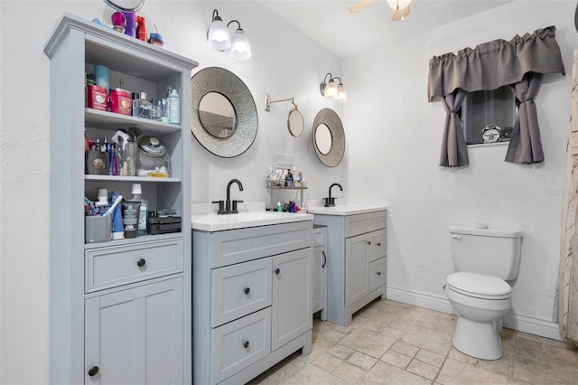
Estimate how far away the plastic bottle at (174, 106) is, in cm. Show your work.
Endpoints: (173, 88), (173, 123)
Physical size ≈ 17.1 cm
Apparent size = 123 − 88 = 35 px
Focal length ≈ 300 px
Distance from the camera = focal length × physical size ÷ apparent size = 300 × 17.1 ÷ 35 = 146.6 cm
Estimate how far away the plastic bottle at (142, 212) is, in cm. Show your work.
Endpoints: (135, 183), (145, 234)
Physical size ≈ 23.4 cm
Apparent size = √((145 − 135)² + (234 − 183)²) = 52 px
Distance from the camera = focal length × physical size ÷ apparent size = 300 × 23.4 ÷ 52 = 135.0 cm
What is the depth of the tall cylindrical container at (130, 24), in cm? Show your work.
Endpoints: (129, 11), (130, 36)
Physical size ≈ 11.7 cm
Apparent size = √((130 − 129)² + (36 − 11)²) = 25 px
Distance from the camera = focal length × physical size ÷ apparent size = 300 × 11.7 ÷ 25 = 140.4 cm
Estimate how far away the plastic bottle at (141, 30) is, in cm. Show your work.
Endpoints: (141, 16), (141, 40)
Physical size ≈ 11.9 cm
Apparent size = 40 − 16 = 24 px
Distance from the camera = focal length × physical size ÷ apparent size = 300 × 11.9 ÷ 24 = 148.8 cm
